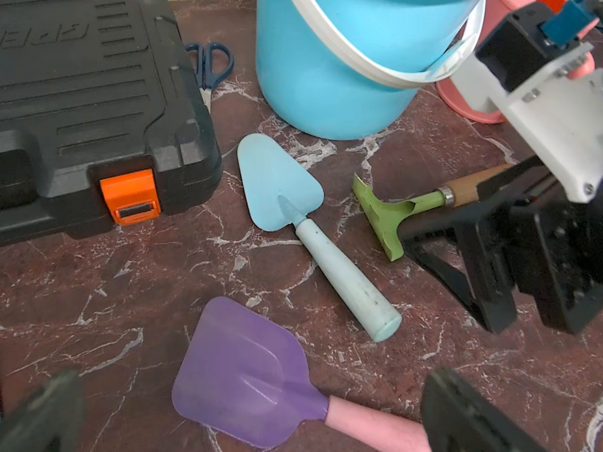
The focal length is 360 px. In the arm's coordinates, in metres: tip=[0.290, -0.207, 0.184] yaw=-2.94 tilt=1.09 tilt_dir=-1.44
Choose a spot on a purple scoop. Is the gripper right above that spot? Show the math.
Purple scoop: at (244, 388)
Going straight down, the gripper lands at: (219, 422)
Error right in the picture ≈ 0.016 m
Error up in the picture ≈ 0.019 m
Picture right, in the arm's axes = (cos(yaw), sin(yaw)) = (cos(-2.94), sin(-2.94)) = (-0.980, -0.200)
Picture up, in the arm's axes = (-sin(yaw), cos(yaw)) = (0.200, -0.980)
Move = error right × picture right + error up × picture up = 0.016 × (-0.980, -0.200) + 0.019 × (0.200, -0.980) = (-0.012, -0.022) m
Target = tip + move = (0.290, -0.207) + (-0.012, -0.022) = (0.278, -0.229) m
Length of the move = √((-0.012)² + (-0.022)²) = 0.025 m
Lined up (within 0.02 m)? 0.025 ≥ 0.02, so no
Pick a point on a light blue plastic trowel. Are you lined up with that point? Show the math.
Light blue plastic trowel: at (282, 187)
Going straight down, the gripper lands at: (219, 422)
Error right in the picture ≈ 0.050 m
Error up in the picture ≈ 0.176 m
Picture right, in the arm's axes = (cos(yaw), sin(yaw)) = (cos(-2.94), sin(-2.94)) = (-0.980, -0.200)
Picture up, in the arm's axes = (-sin(yaw), cos(yaw)) = (0.200, -0.980)
Move = error right × picture right + error up × picture up = 0.050 × (-0.980, -0.200) + 0.176 × (0.200, -0.980) = (-0.014, -0.182) m
Target = tip + move = (0.290, -0.207) + (-0.014, -0.182) = (0.276, -0.389) m
Length of the move = √((-0.014)² + (-0.182)²) = 0.183 m
Lined up (within 0.02 m)? 0.183 ≥ 0.02, so no
